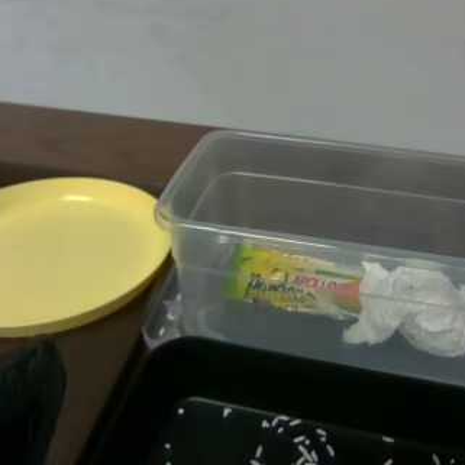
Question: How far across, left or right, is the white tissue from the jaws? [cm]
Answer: right by 7.0

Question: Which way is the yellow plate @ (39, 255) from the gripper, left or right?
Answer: left

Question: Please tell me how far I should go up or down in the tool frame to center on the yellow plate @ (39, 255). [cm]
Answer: down by 11.8

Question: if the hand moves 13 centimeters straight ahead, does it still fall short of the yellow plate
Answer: yes

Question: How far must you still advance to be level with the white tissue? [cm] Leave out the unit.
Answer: 14.3

